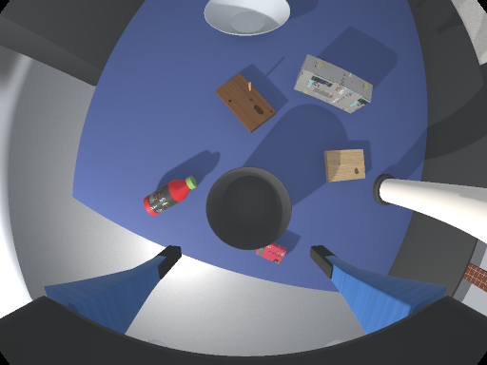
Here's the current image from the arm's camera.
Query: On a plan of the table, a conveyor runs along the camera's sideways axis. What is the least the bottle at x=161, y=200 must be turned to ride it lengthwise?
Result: Roughly 27°.
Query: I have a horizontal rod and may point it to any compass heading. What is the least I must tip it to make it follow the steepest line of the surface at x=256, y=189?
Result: Roughly 0°.
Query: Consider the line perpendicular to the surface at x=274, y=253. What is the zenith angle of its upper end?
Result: Roughly 1°.
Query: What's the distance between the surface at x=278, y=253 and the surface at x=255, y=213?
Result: Roughly 0.12 m.
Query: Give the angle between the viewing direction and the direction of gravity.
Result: Roughly 5°.
